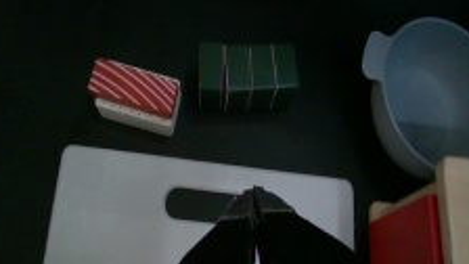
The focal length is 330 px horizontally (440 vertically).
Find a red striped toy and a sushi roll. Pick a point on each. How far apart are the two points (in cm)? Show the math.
Red striped toy: at (137, 91), depth ≈ 30.3 cm
Sushi roll: at (248, 76), depth ≈ 31.0 cm
Offset across the image ≈ 10.4 cm
Depth offset = 31.0 - 30.3 = 0.7 cm
Straight-line distance = sqrt(offset across the image^2 + depth offset^2) = sqrt(10.4^2 + 0.7^2) = 10.4 cm
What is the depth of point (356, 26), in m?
0.372
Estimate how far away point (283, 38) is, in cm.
36.2
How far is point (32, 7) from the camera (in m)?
0.357
